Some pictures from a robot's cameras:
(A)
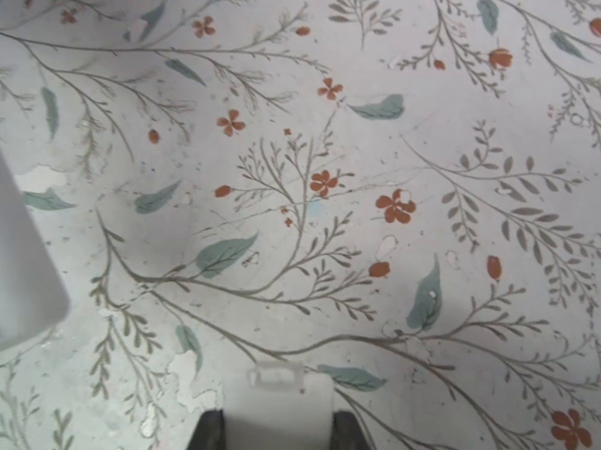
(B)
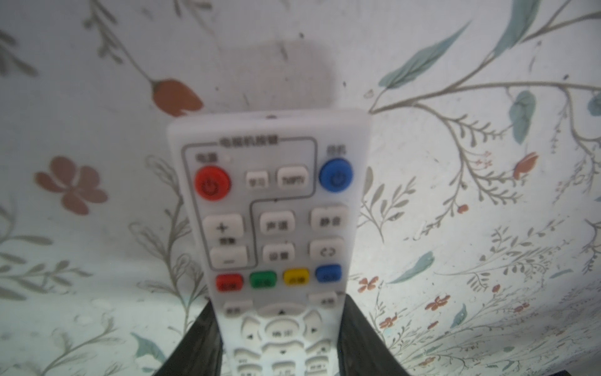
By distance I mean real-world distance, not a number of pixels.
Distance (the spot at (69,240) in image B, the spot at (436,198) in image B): 143 mm
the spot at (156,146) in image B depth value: 61 mm
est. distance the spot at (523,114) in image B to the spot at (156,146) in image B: 133 mm
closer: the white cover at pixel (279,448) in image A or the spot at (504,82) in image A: The white cover at pixel (279,448) in image A
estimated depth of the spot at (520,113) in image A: 201 mm
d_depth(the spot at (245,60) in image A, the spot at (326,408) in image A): 123 mm
